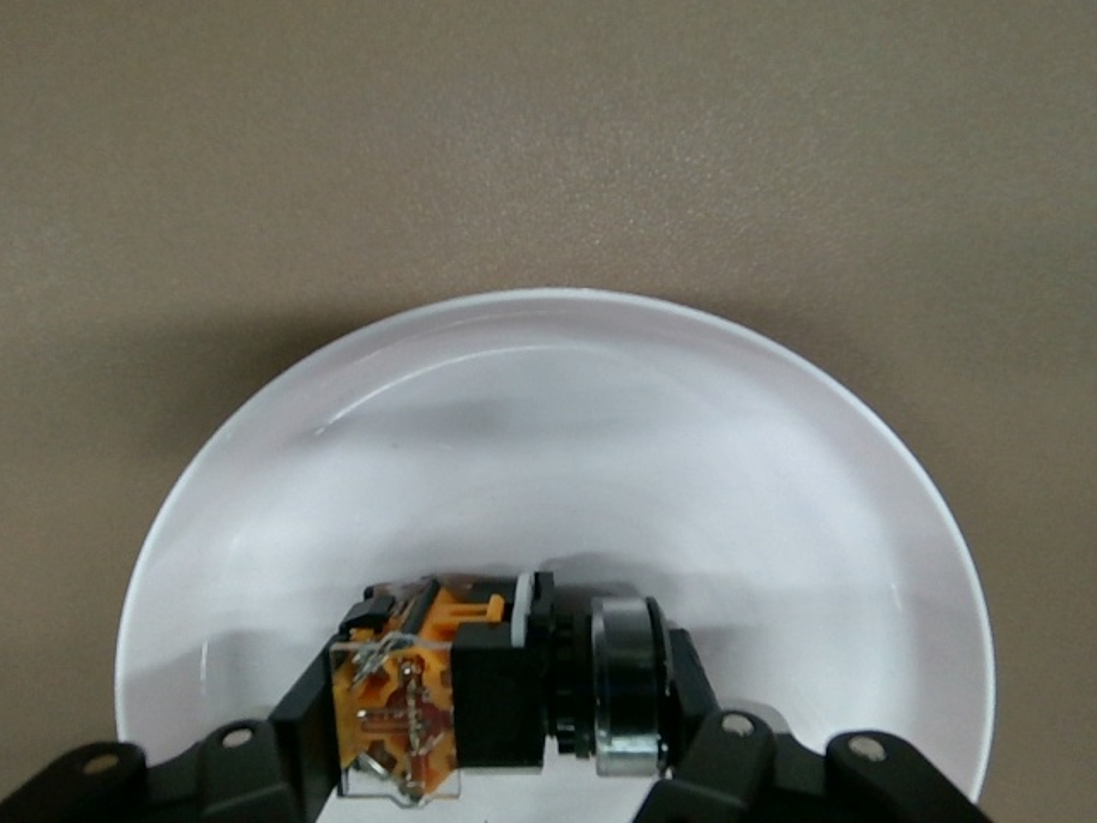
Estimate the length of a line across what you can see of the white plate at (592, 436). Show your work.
True size ≈ 16.3 cm
Edge pixels: (159, 516), (965, 550)
Apparent size = √((965 - 159)² + (550 - 516)²) = 807 px
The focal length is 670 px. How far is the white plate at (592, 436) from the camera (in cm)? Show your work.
Distance = focal length × true size / apparent size = 670 × 16.3 / 807 = 13.5 cm
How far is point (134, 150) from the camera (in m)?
0.136
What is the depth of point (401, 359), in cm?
13.5
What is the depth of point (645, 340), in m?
0.135
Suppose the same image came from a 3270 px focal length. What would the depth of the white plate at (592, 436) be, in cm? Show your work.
Distance = focal length × true size / apparent size = 3270 × 16.3 / 807 = 66.0 cm
